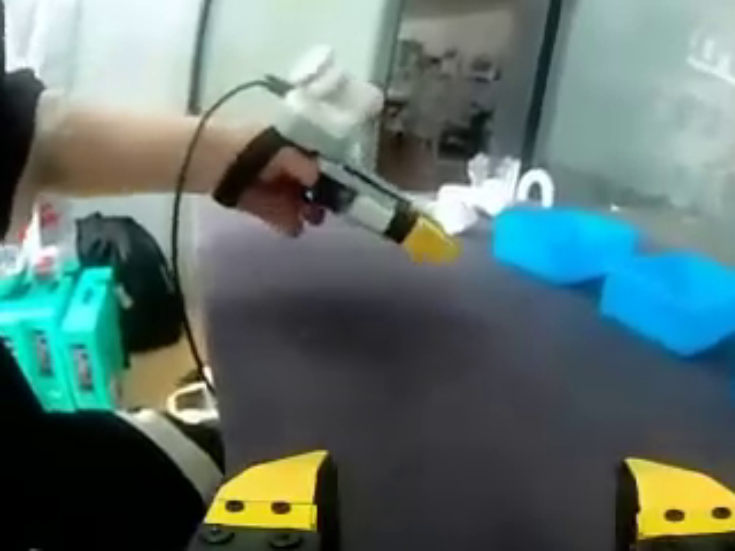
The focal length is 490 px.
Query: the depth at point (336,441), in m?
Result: 0.271
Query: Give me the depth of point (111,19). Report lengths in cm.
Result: 148.7
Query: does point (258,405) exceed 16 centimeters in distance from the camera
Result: Yes.
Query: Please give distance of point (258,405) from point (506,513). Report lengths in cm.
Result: 16.0
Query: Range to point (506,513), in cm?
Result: 22.1
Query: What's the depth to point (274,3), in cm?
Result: 159.9
